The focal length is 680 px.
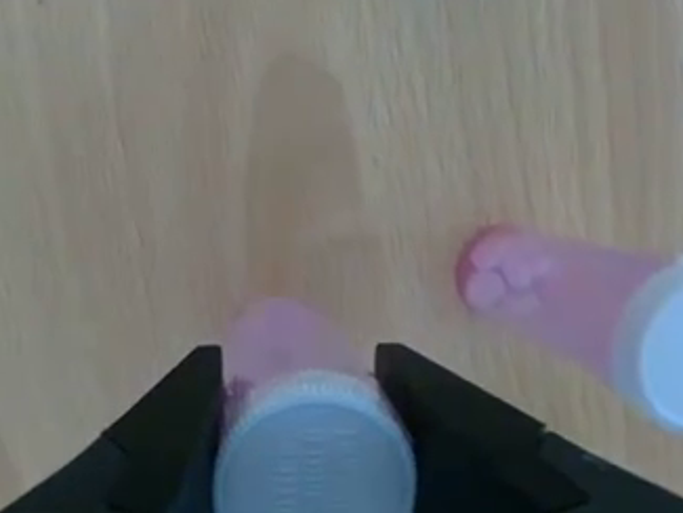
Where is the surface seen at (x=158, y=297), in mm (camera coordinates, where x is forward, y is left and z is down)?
(142, 39, 9)

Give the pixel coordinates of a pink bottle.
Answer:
[282,347]

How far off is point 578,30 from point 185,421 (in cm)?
12.9

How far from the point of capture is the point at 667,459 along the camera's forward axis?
0.193 meters

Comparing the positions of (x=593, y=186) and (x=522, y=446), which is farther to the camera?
(x=593, y=186)

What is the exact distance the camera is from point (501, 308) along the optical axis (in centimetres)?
15.3

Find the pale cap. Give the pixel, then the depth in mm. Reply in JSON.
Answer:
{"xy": [309, 486], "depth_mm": 82}

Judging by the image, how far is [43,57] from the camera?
0.414 ft

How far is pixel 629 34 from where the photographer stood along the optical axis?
6.50 inches

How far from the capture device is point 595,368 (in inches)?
4.65

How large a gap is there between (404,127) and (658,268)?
0.198 ft

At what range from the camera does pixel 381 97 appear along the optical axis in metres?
0.150

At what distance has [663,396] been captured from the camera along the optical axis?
109 mm

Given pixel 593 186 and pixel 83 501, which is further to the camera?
pixel 593 186

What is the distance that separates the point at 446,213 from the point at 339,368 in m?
0.079

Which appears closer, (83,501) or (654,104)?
(83,501)

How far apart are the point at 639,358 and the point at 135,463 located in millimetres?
76

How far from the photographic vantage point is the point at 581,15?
0.527 feet

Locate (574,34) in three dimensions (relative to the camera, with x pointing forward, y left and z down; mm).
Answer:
(161, -50, -49)
